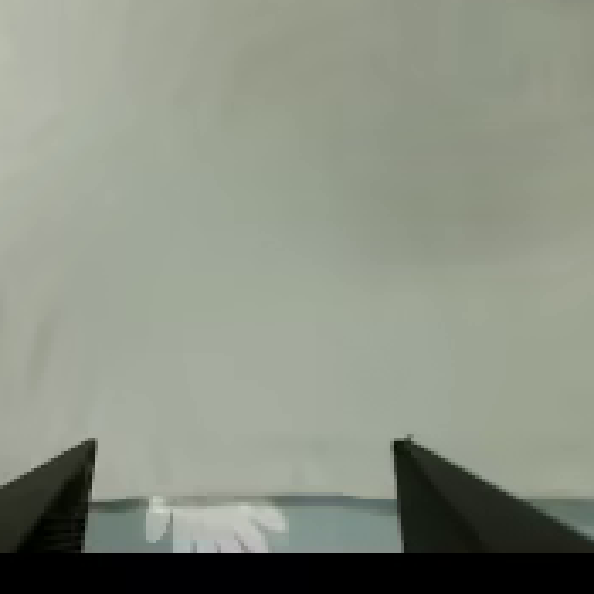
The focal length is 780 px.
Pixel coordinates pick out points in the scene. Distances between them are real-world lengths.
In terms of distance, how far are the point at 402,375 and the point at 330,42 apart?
0.122m

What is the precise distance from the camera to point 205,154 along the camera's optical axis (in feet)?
1.065

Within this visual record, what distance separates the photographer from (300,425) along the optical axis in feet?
1.051

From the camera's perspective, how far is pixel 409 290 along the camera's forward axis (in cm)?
27.9

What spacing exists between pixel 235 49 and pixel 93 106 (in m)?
0.091

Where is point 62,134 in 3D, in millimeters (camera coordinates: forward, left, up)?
(378, 115, 81)

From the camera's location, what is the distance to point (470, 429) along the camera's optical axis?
10.84 inches

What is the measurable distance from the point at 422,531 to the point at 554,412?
0.096m

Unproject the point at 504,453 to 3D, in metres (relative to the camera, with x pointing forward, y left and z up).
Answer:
(0.269, -0.070, -0.053)

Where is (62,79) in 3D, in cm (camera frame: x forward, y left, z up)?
(37.0, 11.3, 10.5)

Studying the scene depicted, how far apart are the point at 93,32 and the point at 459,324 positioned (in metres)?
0.213

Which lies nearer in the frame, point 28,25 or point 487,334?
point 487,334

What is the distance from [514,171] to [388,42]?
0.201 ft

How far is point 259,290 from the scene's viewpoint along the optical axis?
1.056 ft

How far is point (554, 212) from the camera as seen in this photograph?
0.241m

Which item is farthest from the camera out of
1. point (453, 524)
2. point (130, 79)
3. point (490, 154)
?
point (130, 79)

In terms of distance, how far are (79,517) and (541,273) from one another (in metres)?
0.156

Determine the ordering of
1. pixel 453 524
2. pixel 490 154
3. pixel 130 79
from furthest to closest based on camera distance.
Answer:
pixel 130 79, pixel 490 154, pixel 453 524

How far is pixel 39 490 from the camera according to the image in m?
0.155

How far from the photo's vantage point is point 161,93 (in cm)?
33.4

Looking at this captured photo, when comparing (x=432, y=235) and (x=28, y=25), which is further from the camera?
(x=28, y=25)

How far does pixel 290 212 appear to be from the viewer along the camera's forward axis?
30.4 cm
